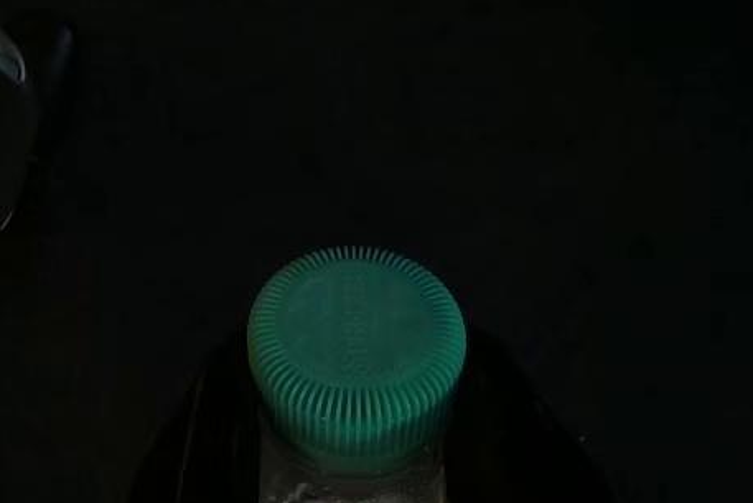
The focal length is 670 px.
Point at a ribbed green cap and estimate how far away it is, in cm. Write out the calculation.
Location: (355, 353)
Opposite edges: (249, 362), (463, 362)
Apparent size = 463 − 249 = 214 px
Real size ≈ 2.7 cm
Distance = focal length × real size ÷ apparent size = 670 × 2.7 ÷ 214 = 8.5 cm
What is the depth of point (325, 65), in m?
0.559
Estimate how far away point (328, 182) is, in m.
0.579
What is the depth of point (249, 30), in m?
0.543
